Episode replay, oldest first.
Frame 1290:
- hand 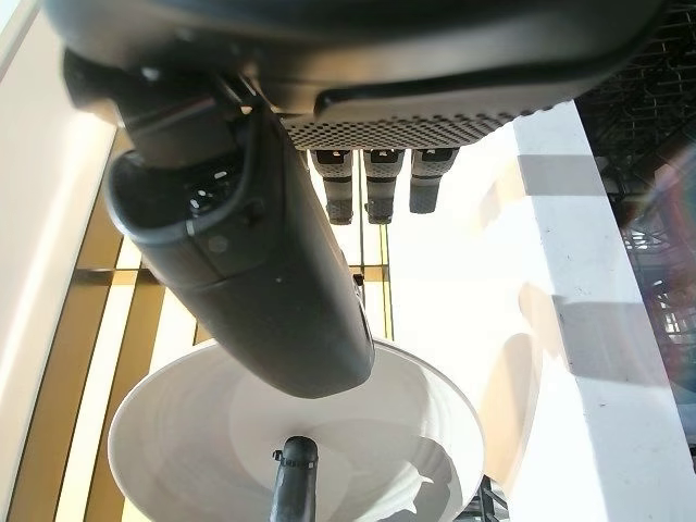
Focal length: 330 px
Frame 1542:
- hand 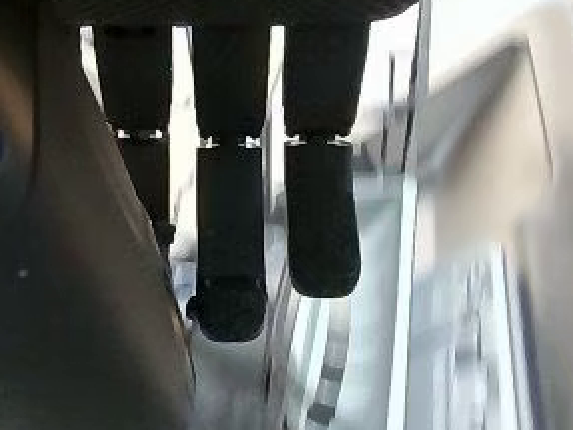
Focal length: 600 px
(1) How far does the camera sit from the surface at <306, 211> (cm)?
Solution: ~13.8 cm
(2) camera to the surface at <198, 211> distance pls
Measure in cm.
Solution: ~13.4 cm
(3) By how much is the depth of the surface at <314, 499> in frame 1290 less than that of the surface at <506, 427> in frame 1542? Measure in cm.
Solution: 8.4 cm
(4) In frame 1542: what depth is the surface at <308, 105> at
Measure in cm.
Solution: ~13.3 cm
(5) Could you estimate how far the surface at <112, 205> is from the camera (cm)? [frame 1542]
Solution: ~6.5 cm
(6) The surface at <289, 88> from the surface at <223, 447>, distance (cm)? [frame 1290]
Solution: ~20.6 cm
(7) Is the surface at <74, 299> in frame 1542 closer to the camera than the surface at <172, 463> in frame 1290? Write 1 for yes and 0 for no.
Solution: 1
